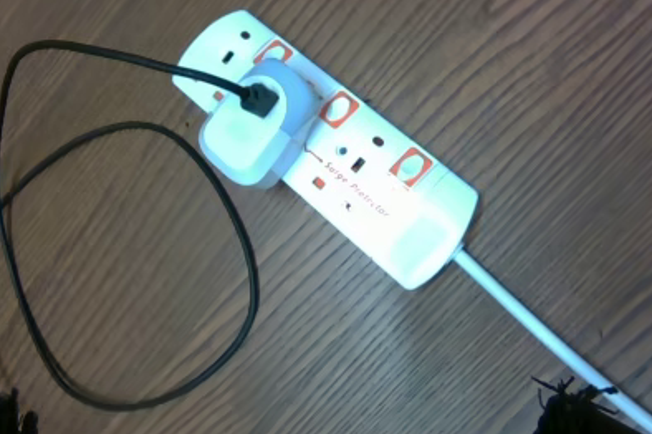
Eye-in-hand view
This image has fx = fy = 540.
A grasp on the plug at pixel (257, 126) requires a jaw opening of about 7 cm.
